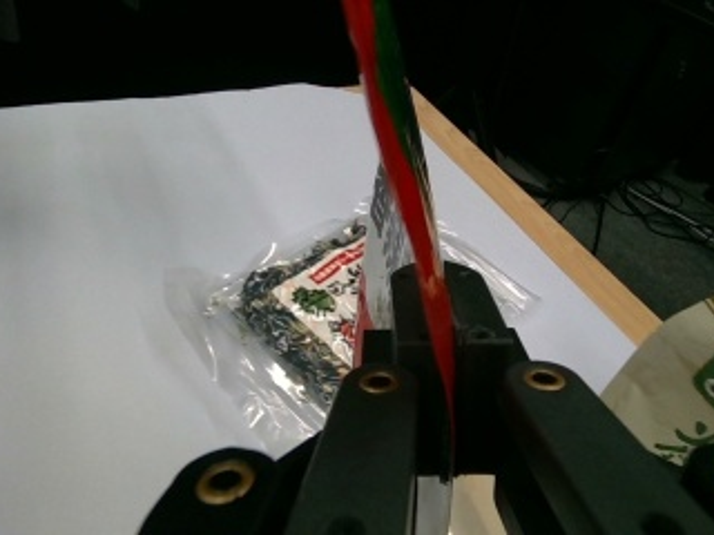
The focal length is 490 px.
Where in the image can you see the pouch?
(411,212)

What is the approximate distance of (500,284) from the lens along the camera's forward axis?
436mm

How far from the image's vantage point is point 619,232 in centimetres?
165.5

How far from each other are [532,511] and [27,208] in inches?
19.99

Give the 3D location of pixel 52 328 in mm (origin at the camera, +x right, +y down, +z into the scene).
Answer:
(-221, 45, 369)

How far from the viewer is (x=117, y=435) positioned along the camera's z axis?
0.320 metres

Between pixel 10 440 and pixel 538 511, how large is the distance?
352mm

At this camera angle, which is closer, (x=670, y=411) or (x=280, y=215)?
(x=670, y=411)

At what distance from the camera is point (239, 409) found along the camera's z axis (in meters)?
0.339

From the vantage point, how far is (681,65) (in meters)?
1.393

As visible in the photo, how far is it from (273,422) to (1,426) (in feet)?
0.544

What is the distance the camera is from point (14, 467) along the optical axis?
0.301 m

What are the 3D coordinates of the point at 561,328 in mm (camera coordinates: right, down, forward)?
(182, 55, 420)

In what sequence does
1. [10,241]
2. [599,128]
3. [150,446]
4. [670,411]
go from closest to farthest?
[670,411], [150,446], [10,241], [599,128]

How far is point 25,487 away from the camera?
0.294 metres

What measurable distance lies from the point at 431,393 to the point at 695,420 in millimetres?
239

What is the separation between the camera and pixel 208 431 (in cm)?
32.7
